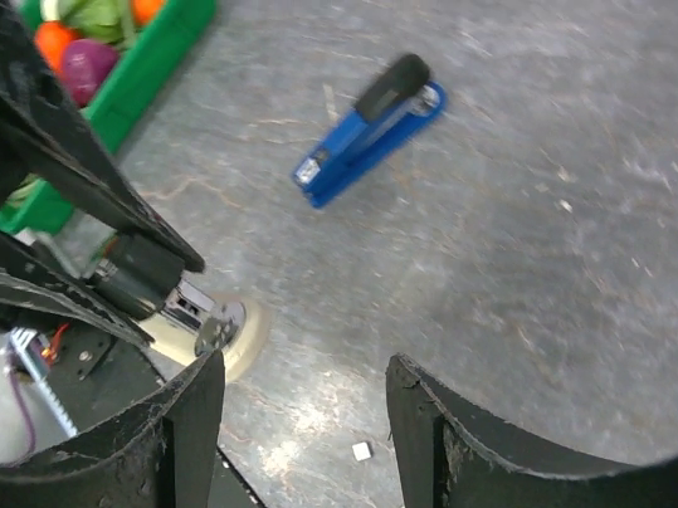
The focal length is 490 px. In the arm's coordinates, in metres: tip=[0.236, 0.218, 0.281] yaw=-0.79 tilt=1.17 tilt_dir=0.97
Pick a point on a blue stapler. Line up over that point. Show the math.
Blue stapler: at (403, 99)
Going straight down, the gripper lands at: (442, 400)
Error right in the image ≈ -0.005 m
Error up in the image ≈ 0.238 m
Image right, in the arm's axes = (cos(yaw), sin(yaw)) = (cos(-0.79), sin(-0.79)) = (0.704, -0.710)
Image up, in the arm's axes = (-sin(yaw), cos(yaw)) = (0.710, 0.704)
Move = error right * image right + error up * image up = -0.005 * (0.704, -0.710) + 0.238 * (0.710, 0.704) = (0.165, 0.171) m
New position = tip + move = (0.236, 0.218) + (0.165, 0.171) = (0.401, 0.389) m
Length of the move = sqrt(0.165^2 + 0.171^2) = 0.238 m
Lined up before moving (within 0.02 m)? 0.238 >= 0.02, so no
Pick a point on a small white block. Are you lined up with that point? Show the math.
Small white block: at (360, 449)
Going straight down, the gripper lands at: (442, 400)
Error right in the image ≈ -0.068 m
Error up in the image ≈ -0.038 m
Image right, in the arm's axes = (cos(yaw), sin(yaw)) = (cos(-0.79), sin(-0.79)) = (0.704, -0.710)
Image up, in the arm's axes = (-sin(yaw), cos(yaw)) = (0.710, 0.704)
Move = error right * image right + error up * image up = -0.068 * (0.704, -0.710) + (-0.038) * (0.710, 0.704) = (-0.075, 0.022) m
New position = tip + move = (0.236, 0.218) + (-0.075, 0.022) = (0.161, 0.240) m
Length of the move = sqrt((-0.075)^2 + 0.022^2) = 0.078 m
Lined up (within 0.02 m)? 0.078 >= 0.02, so no
